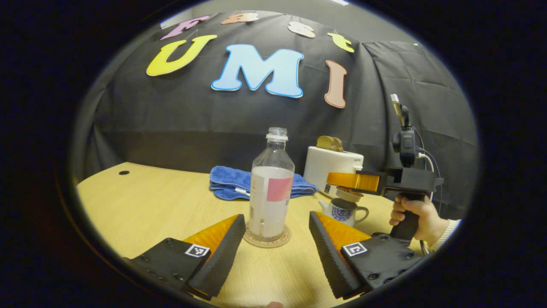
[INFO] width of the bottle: 5.5 cm
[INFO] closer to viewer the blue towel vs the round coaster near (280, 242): the round coaster
